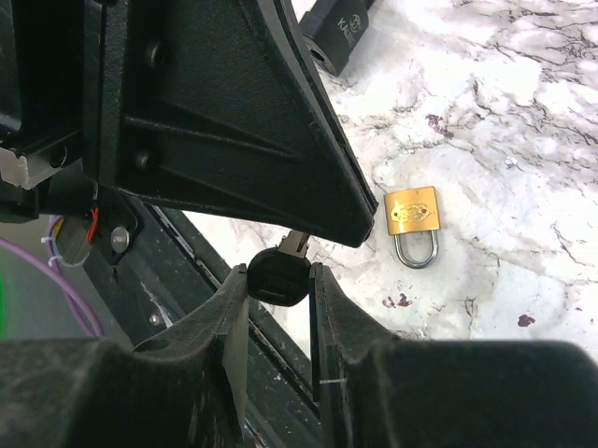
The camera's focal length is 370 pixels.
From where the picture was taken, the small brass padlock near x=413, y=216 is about 26 centimetres away.
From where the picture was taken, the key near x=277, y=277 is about 14 centimetres away.
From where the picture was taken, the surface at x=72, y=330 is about 46 centimetres away.
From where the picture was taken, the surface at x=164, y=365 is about 5 centimetres away.
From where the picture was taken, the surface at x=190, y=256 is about 38 centimetres away.
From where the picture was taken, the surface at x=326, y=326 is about 9 centimetres away.
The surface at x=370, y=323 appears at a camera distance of 9 centimetres.
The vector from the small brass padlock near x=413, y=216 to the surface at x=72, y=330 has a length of 44 centimetres.
